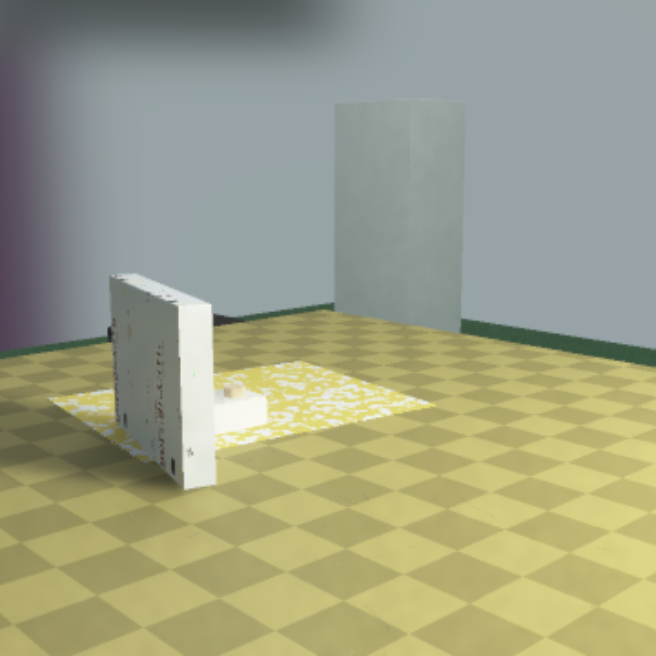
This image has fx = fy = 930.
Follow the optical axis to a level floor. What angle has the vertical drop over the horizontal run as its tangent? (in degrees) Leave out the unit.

11

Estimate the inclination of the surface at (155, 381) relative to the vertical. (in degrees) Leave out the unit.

0

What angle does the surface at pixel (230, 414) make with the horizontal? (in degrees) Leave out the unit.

89

